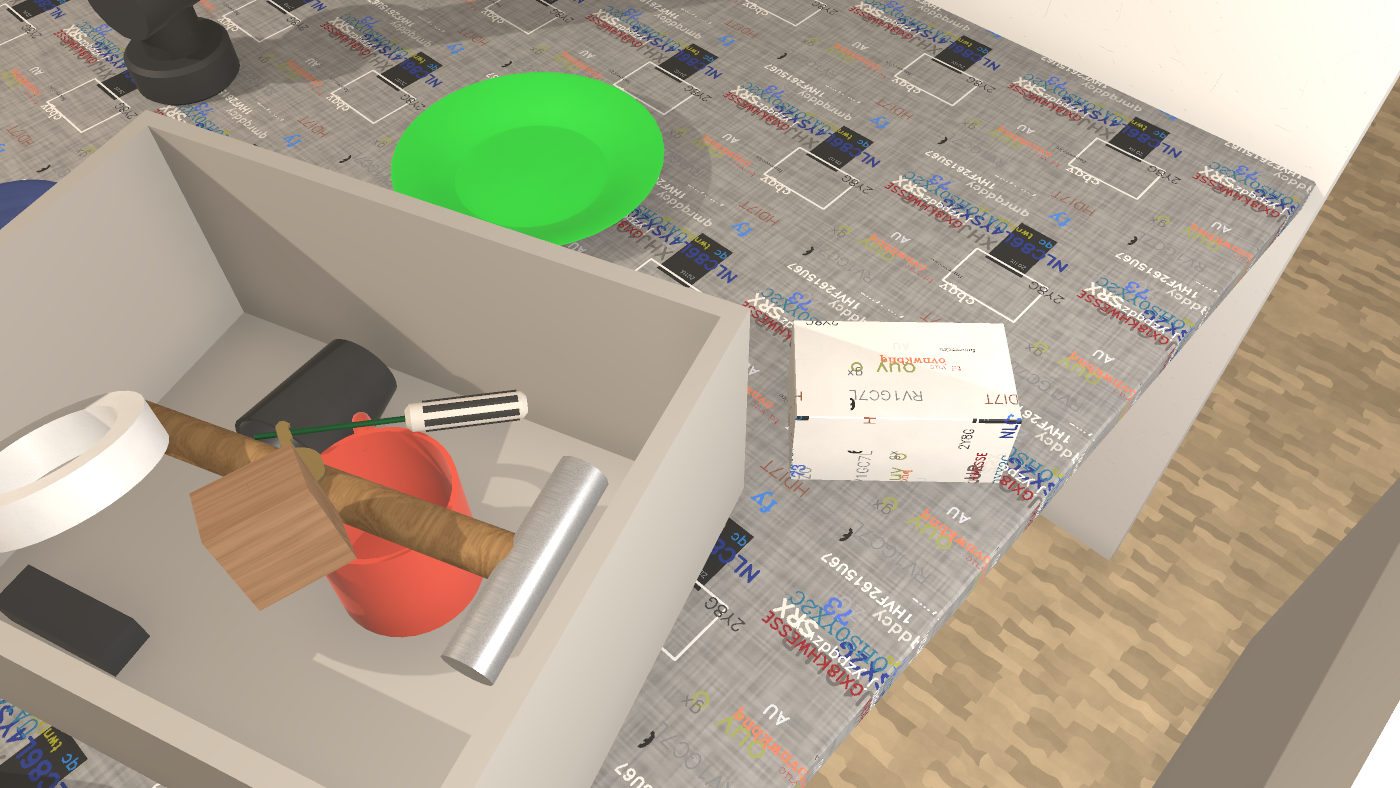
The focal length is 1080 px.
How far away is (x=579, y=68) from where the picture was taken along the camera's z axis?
95.7 centimetres

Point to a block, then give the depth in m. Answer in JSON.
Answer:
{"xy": [72, 620], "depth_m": 0.606}

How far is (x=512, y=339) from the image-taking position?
2.130 feet

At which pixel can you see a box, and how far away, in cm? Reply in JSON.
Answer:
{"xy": [900, 401], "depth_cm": 64.1}

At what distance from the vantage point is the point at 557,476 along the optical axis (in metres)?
0.518

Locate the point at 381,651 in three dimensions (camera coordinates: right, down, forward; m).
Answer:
(-0.183, 0.148, 0.617)

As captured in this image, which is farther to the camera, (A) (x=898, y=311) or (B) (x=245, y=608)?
(A) (x=898, y=311)

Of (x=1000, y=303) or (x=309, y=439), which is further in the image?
(x=1000, y=303)

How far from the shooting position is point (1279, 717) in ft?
2.284

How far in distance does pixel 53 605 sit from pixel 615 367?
347 mm

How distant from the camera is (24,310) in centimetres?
61.0

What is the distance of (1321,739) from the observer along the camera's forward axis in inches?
21.02

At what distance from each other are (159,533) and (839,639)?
1.383ft

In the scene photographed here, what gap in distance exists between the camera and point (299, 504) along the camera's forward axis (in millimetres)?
484

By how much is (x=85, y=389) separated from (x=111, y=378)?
0.063 feet

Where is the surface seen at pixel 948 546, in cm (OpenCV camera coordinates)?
(15.2, 9.3, 65.8)

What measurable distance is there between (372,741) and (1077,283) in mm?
568

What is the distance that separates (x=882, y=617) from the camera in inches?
24.79

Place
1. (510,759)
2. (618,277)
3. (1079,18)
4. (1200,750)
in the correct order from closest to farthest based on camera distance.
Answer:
(510,759), (618,277), (1079,18), (1200,750)
